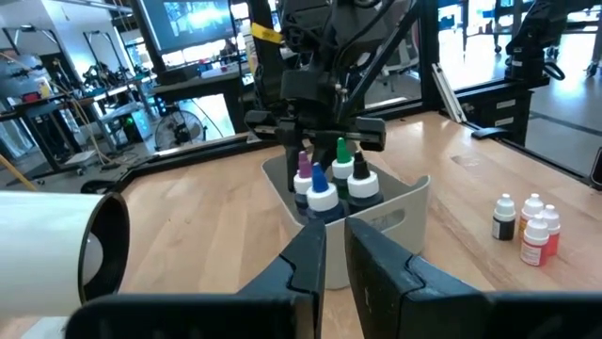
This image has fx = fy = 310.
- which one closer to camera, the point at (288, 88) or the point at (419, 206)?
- the point at (419, 206)
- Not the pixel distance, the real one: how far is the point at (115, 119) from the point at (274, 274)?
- approximately 4.53 m
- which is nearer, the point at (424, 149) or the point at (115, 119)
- the point at (424, 149)
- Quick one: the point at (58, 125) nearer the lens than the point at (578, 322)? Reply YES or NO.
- NO
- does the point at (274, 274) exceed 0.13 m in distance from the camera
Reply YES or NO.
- NO
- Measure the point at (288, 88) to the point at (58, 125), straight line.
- approximately 4.39 m
